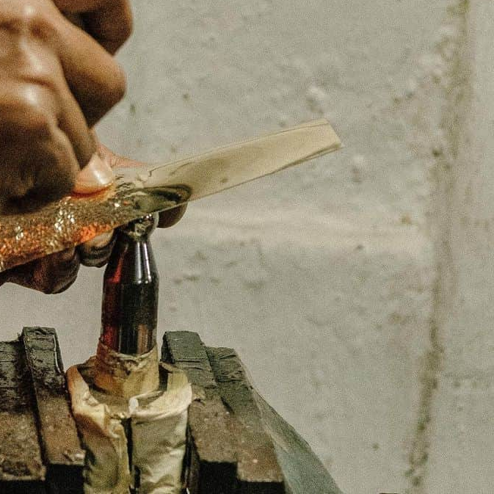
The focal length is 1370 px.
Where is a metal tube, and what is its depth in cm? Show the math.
Position in the image: (131, 290)
Opposite edges: (127, 352), (139, 219)
Apparent span = sqrt((139 - 127)^2 + (352 - 219)^2) = 134 px
Actual span ≈ 5.9 cm
Depth = focal length * actual span / apparent span = 1370 * 5.9 / 134 = 60.3 cm
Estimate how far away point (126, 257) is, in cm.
61.4
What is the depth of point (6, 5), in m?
0.503
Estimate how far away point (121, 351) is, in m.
0.608
